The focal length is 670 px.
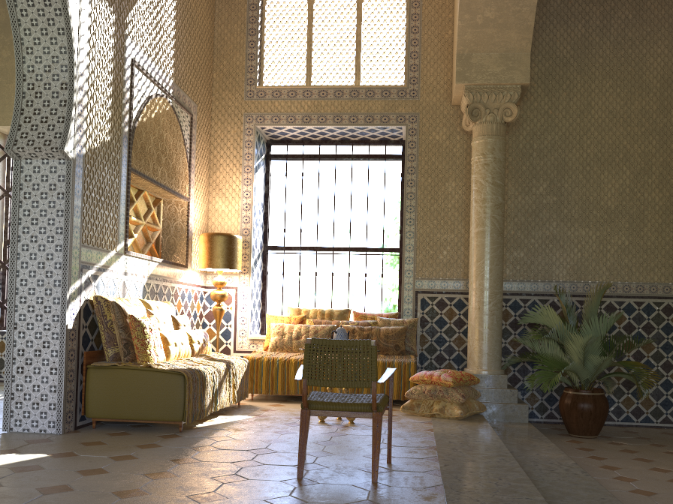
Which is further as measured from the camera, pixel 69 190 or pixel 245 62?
pixel 245 62

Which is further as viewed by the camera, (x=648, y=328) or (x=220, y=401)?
(x=648, y=328)

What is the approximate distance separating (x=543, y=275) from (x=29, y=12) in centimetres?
876

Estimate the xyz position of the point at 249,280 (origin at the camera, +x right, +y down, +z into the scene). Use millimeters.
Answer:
(-1613, 530, 12424)

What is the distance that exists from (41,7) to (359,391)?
6811 millimetres

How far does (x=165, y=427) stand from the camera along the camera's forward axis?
8.05 metres

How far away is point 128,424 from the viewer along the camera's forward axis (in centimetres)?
821

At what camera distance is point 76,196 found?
7.82 meters

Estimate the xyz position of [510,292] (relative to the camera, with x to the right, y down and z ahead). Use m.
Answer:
(3.12, 0.72, 11.84)

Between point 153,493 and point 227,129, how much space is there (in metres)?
8.84

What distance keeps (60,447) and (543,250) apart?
8545 mm

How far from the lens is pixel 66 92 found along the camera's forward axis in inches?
306

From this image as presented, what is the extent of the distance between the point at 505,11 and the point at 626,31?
2.82 m

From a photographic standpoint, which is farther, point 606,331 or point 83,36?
point 606,331

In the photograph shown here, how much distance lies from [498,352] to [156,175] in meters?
6.14

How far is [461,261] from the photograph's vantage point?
39.4ft

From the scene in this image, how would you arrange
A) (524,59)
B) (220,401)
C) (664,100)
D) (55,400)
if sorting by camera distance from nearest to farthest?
(55,400) → (220,401) → (524,59) → (664,100)

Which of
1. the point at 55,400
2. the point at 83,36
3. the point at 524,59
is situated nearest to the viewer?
the point at 55,400

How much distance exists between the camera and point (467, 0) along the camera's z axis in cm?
1077

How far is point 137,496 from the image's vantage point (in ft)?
16.1

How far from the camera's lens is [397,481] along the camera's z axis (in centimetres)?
553

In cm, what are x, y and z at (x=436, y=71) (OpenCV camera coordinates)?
(184, -329, 1242)

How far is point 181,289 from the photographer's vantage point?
36.9 feet
